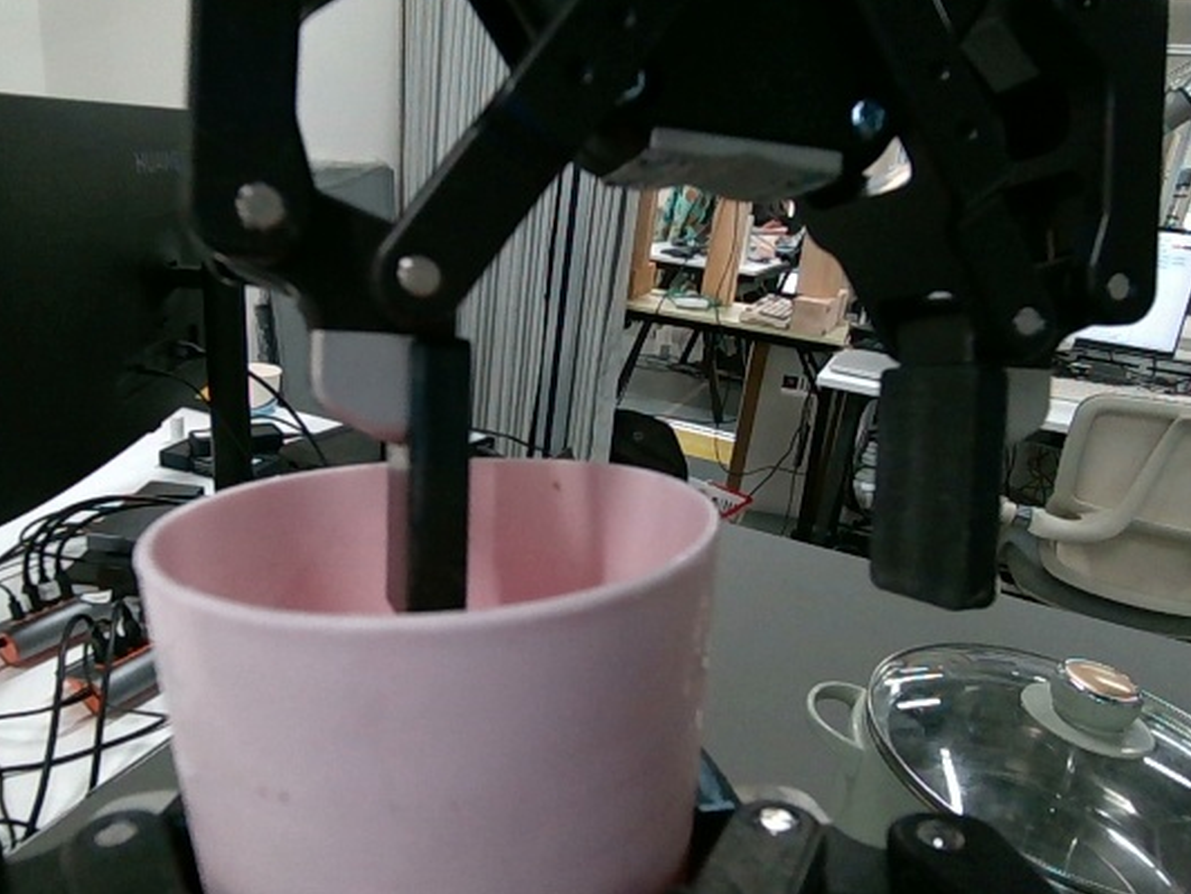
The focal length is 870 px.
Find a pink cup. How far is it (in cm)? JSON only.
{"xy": [444, 789], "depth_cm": 7.9}
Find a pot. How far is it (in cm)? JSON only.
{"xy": [1111, 789], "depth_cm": 47.1}
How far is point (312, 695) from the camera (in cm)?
7.7
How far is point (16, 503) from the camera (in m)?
0.68
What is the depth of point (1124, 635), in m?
0.96
